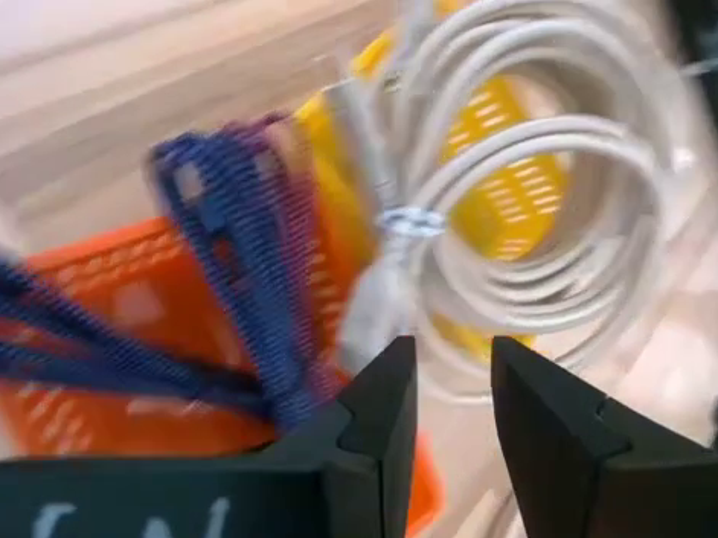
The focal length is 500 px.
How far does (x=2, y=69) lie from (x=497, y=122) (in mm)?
211

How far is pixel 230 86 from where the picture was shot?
23.3cm

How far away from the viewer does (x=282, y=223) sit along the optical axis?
165 mm

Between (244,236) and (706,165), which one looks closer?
(244,236)

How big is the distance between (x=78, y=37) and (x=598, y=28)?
0.201 m

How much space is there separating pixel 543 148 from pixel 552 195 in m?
0.102

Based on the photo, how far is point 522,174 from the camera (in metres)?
0.273

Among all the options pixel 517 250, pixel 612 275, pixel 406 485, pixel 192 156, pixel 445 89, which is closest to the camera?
pixel 406 485

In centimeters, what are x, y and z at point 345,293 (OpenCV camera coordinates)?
(-0.5, 1.0, 19.9)

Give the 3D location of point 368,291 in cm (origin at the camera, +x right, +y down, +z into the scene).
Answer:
(0.4, 0.8, 17.7)

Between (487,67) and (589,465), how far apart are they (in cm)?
15.1

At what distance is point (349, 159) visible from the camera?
0.179 metres

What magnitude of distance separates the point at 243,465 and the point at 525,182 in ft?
0.880

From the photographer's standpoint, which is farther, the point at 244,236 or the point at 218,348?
the point at 218,348

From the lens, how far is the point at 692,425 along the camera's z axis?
425 mm

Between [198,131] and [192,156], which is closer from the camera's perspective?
[192,156]

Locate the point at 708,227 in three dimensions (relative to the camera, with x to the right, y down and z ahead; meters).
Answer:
(0.349, -0.042, 0.457)

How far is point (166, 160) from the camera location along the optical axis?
144mm

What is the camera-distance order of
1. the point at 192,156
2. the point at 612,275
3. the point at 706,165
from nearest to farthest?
1. the point at 192,156
2. the point at 612,275
3. the point at 706,165

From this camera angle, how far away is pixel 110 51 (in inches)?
8.27

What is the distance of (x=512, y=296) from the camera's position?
20.9 cm

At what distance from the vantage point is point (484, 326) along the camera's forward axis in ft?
0.681
